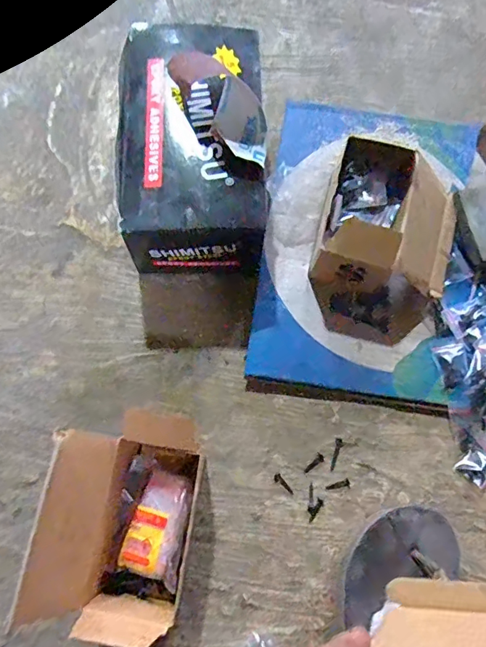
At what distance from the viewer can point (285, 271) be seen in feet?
1.690

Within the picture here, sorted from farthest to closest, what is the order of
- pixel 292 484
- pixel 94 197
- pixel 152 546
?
pixel 94 197 → pixel 292 484 → pixel 152 546

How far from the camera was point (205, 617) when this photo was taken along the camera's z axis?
1.423 feet

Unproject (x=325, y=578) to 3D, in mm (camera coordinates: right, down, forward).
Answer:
(75, 232, 441)

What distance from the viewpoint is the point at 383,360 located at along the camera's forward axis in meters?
0.490

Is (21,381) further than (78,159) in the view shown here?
No

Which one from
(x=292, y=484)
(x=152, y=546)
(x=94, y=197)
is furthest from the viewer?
(x=94, y=197)

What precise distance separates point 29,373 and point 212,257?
0.717 feet

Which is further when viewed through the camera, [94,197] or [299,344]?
[94,197]

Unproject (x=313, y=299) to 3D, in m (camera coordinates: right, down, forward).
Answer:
(0.073, -0.025, 0.507)

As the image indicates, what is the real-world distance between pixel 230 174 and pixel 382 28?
373mm

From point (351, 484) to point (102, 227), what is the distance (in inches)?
14.97

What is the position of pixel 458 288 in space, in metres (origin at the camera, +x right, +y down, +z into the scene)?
(0.229, -0.037, 0.516)

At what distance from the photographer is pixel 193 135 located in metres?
0.458

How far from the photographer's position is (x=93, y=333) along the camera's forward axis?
505mm

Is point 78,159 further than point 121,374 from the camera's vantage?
Yes

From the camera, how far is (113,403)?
0.481 meters

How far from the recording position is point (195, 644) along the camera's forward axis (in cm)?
42.4

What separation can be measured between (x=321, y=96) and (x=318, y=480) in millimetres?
455

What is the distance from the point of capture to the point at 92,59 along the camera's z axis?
60.8 cm

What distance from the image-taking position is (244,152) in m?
0.452

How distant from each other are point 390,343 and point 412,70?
1.227 ft

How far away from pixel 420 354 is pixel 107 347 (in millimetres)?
321
